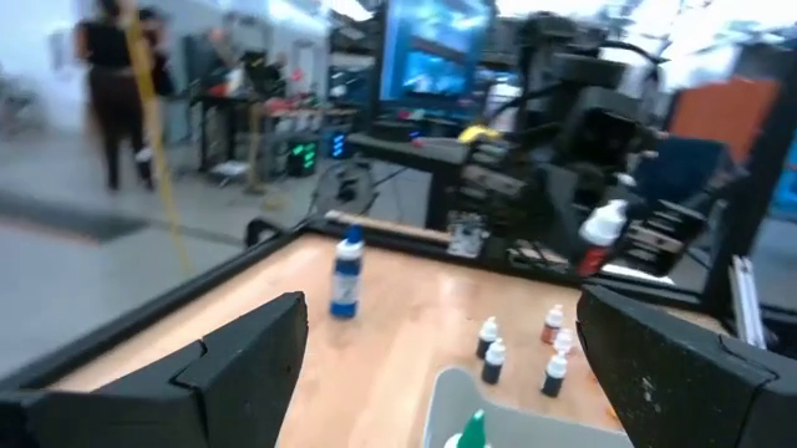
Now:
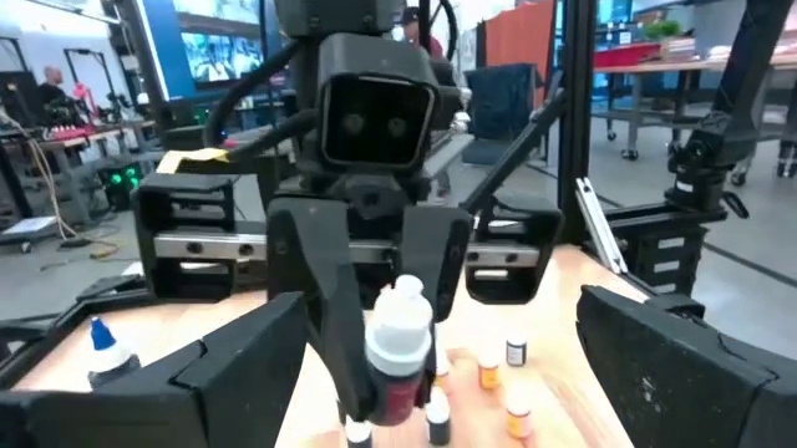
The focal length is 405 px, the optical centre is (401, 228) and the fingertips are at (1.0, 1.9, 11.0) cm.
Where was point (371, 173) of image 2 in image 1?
[591, 164]
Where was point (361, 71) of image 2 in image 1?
[606, 108]
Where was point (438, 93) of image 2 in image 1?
[641, 130]
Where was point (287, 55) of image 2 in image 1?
[550, 89]
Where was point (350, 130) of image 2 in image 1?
[588, 138]
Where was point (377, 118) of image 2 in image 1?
[604, 136]
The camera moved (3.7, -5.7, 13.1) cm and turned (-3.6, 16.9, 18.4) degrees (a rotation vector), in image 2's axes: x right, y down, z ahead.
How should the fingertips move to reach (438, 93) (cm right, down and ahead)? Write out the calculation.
In image 1: (641, 130)
Lens distortion: small, but the shift is too small to rely on once the turn is undone
Estimated depth: about 16.5 cm
Right of the camera = (x - centre x) * depth / focal length = (438 - 401) * 16.5 / 405 = 1.5 cm
Down from the camera = (y - centre y) * depth / focal length = (93 - 228) * 16.5 / 405 = -5.5 cm
Offset = (right, down, depth) - fingertips = (1.5, -5.5, 16.5) - (1.0, 1.9, 11.0) = (0.5, -7.4, 5.5) cm
Is that point where the fingertips would close? no
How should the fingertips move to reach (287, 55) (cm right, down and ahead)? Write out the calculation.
In image 1: (550, 89)
Lens distortion: small
With the camera's turn undone = (550, 89) rotated by (3.6, -16.9, -18.4) degrees = (375, 46)
Parallax in x = 375 - 287 = 88 px
Pixels from centre = 375 - 401 = -26 px
Depth = (focal length * move right - pixels from centre * move ahead) / parallax = (405 * 3.7 - (-26) * 13.1) / 88 = (1498.5 - (-340.6)) / 88 = 1839.1 / 88 = 20.9 cm
Right of the camera = (x - centre x) * depth / focal length = (287 - 401) * 20.9 / 405 = -5.9 cm
Down from the camera = (y - centre y) * depth / focal length = (55 - 228) * 20.9 / 405 = -8.9 cm
Offset = (right, down, depth) - fingertips = (-5.9, -8.9, 20.9) - (1.0, 1.9, 11.0) = (-6.9, -10.8, 9.9) cm
Is that point where the fingertips would close? no
